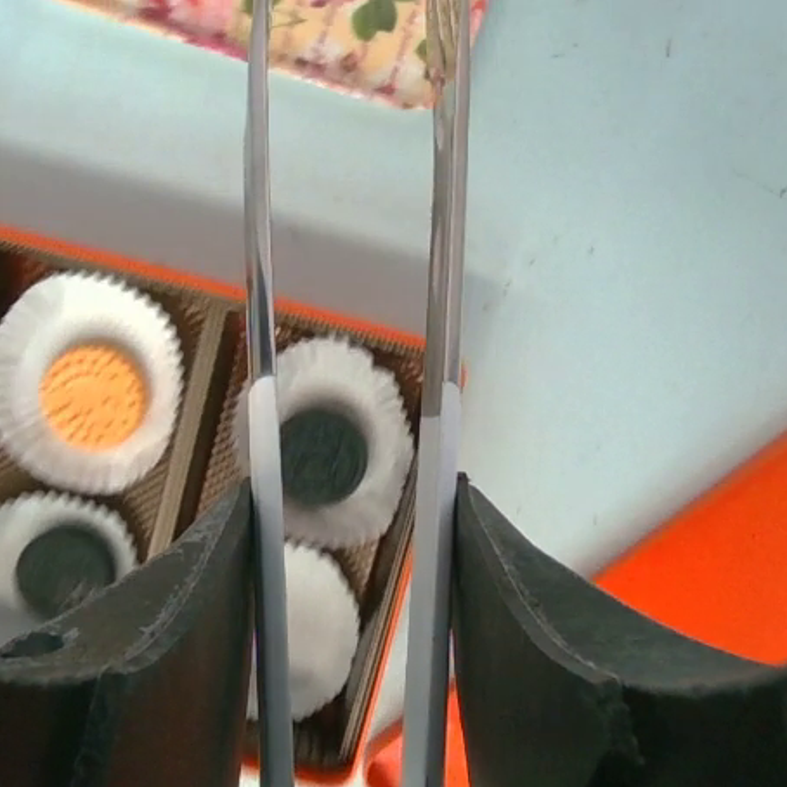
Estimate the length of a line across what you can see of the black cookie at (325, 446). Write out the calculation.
Actual span ≈ 4.4 cm
Edges: (325, 409), (325, 505)
Span in pixels = 505 − 409 = 96 px
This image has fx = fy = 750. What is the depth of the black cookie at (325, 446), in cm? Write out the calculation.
Distance = focal length × actual span / span in pixels = 750 × 4.4 / 96 = 34.4 cm
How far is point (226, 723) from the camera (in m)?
0.095
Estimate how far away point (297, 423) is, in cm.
34.8
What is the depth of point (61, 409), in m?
0.343
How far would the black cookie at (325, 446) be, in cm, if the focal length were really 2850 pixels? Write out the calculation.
Distance = focal length × actual span / span in pixels = 2850 × 4.4 / 96 = 130.6 cm
